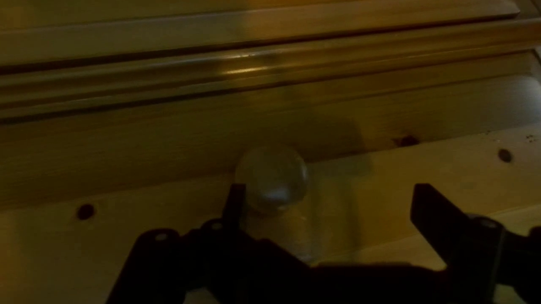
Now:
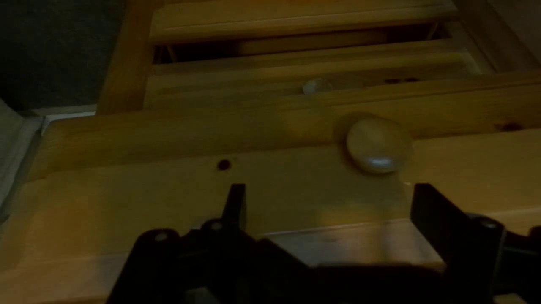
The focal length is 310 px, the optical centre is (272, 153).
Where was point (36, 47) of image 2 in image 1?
out of view
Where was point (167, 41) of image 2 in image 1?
out of view
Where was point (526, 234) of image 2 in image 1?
on the gripper
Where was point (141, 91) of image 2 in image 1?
out of view
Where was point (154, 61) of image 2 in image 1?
out of view
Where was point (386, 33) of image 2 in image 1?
out of view
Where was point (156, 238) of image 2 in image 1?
on the gripper
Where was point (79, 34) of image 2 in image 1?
out of view
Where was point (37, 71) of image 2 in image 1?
out of view
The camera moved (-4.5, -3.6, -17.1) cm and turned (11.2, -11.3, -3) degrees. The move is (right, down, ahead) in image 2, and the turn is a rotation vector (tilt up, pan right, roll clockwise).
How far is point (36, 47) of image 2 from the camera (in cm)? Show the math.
Same point in image 1: out of view, so can't triangulate
Depth ≈ 83.0 cm
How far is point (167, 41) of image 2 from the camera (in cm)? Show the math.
Same point in image 1: out of view, so can't triangulate
Depth ≈ 52.5 cm
